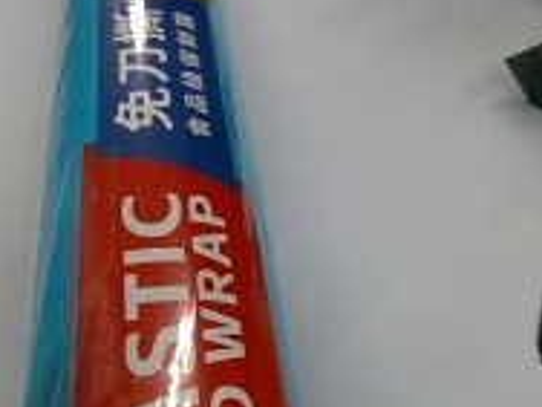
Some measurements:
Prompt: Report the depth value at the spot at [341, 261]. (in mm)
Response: Estimated at 196 millimeters.

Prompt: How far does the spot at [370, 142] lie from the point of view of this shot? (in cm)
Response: I'd say 23.0 centimeters.

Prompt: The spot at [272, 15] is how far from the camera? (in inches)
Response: I'd say 10.9 inches.

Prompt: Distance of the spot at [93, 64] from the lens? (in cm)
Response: I'd estimate 16.0 centimeters.

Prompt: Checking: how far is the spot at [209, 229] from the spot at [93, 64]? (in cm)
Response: My estimate is 6.1 centimeters.

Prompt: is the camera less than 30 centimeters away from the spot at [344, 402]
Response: Yes

